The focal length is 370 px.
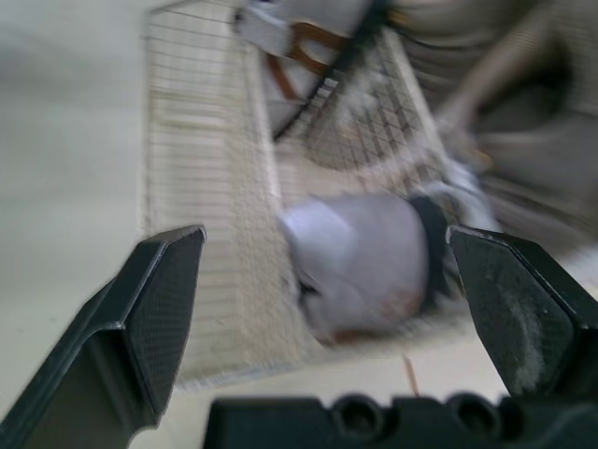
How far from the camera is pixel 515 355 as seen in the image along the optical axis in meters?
0.074

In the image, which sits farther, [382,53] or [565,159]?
[382,53]

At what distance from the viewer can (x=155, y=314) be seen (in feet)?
0.225

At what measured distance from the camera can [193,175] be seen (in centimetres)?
31.3

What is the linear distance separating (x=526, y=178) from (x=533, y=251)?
0.209ft

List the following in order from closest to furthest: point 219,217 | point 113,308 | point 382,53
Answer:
point 113,308 → point 382,53 → point 219,217

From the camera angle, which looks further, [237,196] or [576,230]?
[237,196]

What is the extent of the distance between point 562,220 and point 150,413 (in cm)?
14.1

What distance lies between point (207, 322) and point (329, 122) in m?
0.175

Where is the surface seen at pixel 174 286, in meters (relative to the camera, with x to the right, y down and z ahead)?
(-0.027, 0.013, 0.079)

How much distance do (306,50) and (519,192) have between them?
16.1 cm

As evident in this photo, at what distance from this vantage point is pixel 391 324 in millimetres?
165

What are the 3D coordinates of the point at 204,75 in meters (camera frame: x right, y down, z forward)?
(-0.097, -0.151, 0.367)

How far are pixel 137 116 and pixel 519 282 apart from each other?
333mm

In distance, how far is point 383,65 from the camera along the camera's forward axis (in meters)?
0.213

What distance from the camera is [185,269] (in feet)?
0.283

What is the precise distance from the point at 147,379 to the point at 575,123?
5.18 inches

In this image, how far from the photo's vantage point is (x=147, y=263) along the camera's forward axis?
7.0 cm

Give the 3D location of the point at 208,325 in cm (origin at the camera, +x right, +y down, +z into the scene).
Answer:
(-6.5, 7.2, 25.9)

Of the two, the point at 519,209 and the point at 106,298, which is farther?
the point at 519,209

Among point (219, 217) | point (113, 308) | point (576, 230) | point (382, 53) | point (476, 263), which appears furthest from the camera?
point (219, 217)

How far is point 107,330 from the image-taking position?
5.8 centimetres

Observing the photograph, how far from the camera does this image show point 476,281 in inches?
3.48
